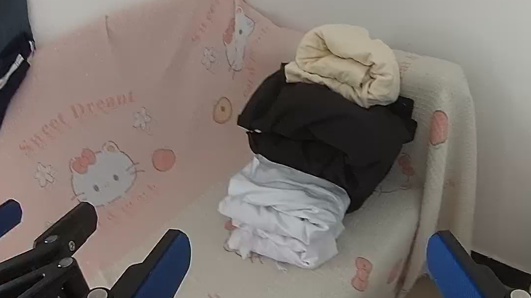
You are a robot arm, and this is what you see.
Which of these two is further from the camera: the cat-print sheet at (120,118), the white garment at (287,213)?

the cat-print sheet

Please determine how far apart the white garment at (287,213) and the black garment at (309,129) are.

about 5.3 inches

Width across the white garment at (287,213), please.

about 8.0 inches

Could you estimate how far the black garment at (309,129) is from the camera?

about 18.2 inches

